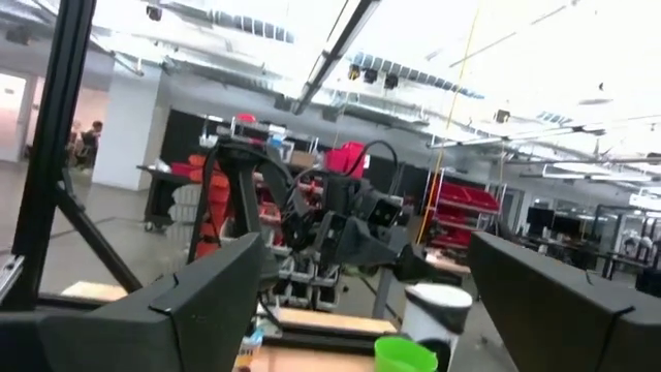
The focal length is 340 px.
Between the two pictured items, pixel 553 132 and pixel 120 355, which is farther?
pixel 553 132

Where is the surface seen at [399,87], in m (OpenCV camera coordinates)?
(0.977, -1.461, 4.837)

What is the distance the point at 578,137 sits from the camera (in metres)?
4.890

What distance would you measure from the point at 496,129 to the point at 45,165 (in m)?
5.594

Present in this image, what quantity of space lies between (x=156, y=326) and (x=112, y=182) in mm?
5571

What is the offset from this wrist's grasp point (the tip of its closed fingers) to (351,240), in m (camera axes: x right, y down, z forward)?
(0.014, 0.046, 0.306)

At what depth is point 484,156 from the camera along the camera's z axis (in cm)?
535.6

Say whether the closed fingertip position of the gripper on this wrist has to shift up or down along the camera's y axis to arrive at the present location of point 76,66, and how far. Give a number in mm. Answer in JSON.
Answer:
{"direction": "up", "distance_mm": 219}

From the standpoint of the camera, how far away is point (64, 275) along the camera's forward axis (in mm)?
2480

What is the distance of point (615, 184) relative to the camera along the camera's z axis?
521.5cm

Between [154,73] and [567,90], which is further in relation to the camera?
[154,73]

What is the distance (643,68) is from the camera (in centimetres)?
345.6

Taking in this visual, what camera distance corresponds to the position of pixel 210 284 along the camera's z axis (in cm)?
7.1

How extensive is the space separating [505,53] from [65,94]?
4154mm

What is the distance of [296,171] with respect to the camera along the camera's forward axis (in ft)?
7.513

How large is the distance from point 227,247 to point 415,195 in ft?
17.124

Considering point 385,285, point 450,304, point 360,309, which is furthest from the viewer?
point 360,309

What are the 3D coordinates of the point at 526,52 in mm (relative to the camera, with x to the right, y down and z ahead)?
(2113, -1476, 3594)

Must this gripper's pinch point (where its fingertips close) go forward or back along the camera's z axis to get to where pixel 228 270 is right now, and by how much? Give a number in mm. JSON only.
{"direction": "back", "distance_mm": 30}

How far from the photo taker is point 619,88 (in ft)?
12.633

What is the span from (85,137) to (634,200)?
8.216 meters

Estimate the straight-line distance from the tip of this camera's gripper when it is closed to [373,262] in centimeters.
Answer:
30.4

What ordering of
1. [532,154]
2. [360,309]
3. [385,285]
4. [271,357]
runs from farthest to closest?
1. [532,154]
2. [360,309]
3. [385,285]
4. [271,357]

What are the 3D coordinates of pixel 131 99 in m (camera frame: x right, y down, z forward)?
(-2.874, -1.266, 4.746)

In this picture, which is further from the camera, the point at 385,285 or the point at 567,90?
the point at 567,90

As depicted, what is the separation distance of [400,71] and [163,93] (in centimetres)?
336.8

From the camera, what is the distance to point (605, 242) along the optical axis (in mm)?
5000
